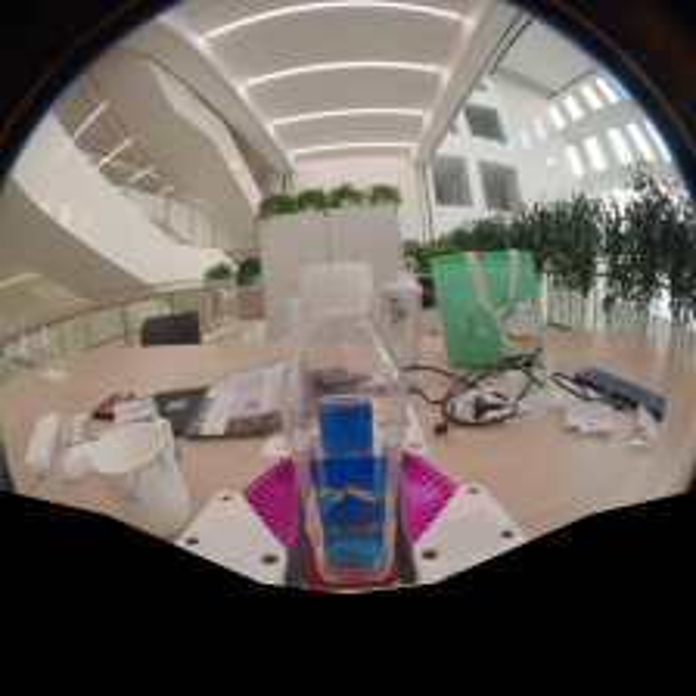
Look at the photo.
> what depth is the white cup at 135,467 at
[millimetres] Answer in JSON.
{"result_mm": 135}
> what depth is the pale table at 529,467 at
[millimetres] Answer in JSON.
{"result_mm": 235}
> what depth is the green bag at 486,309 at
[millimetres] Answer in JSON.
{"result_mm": 539}
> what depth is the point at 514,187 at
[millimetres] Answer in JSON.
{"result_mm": 4424}
